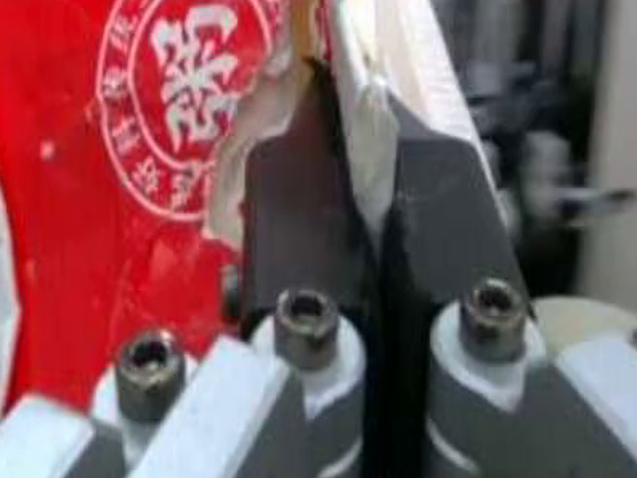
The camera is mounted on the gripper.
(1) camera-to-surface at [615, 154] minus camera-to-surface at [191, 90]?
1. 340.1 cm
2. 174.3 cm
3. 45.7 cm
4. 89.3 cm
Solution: 2
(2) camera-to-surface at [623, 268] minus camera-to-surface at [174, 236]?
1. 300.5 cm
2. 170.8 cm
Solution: 2
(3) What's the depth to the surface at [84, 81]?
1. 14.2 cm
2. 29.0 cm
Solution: 1
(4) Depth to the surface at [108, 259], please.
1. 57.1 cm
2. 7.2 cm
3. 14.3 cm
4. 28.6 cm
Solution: 3
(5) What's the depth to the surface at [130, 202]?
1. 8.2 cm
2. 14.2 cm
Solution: 2
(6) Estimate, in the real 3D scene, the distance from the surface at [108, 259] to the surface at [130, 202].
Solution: 0.9 cm
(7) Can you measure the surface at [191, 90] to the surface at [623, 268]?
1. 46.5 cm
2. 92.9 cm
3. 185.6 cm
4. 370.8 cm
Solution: 3
